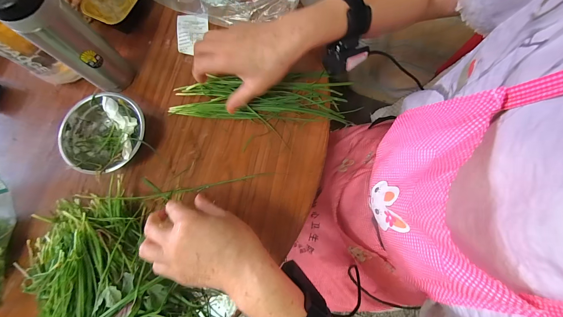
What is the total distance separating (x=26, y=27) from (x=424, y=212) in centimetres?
47.1

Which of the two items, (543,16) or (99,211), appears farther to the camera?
(99,211)

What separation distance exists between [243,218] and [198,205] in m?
0.078

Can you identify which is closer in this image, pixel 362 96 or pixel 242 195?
pixel 242 195

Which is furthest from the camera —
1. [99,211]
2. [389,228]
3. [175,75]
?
[175,75]

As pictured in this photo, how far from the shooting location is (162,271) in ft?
0.893

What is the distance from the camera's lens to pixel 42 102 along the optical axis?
1.391 feet

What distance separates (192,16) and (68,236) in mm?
397

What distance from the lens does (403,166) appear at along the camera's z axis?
11.41 inches

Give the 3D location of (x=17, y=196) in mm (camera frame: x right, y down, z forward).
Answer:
(-424, 61, 390)

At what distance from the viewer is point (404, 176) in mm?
283

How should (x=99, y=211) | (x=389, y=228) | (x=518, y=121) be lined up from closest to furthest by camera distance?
1. (x=518, y=121)
2. (x=389, y=228)
3. (x=99, y=211)

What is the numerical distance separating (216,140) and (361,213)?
0.955 feet

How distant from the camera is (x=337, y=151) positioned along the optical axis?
0.573 meters

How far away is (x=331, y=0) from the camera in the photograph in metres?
0.307

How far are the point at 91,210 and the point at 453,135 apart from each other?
46.6 cm

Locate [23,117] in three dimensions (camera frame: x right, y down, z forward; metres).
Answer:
(-0.439, -0.070, 0.414)

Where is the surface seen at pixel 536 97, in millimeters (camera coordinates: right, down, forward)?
(193, -46, 184)

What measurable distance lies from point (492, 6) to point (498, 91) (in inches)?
4.41

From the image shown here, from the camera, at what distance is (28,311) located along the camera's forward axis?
1.138ft

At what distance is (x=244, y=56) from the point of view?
30.7 cm

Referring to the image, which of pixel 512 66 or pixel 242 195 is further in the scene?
pixel 242 195

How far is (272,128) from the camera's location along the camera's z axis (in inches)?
15.59
